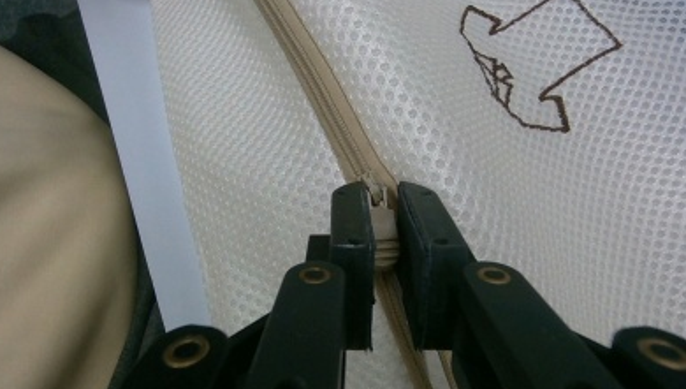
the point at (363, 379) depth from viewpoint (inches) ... 3.9
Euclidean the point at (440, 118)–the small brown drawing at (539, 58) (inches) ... 3.3
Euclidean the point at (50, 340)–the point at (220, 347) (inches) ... 6.7
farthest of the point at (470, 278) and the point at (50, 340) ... point at (50, 340)
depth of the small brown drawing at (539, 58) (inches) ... 6.1
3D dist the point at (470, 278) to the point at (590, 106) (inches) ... 4.6
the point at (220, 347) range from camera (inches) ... 2.2
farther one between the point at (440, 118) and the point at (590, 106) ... point at (590, 106)
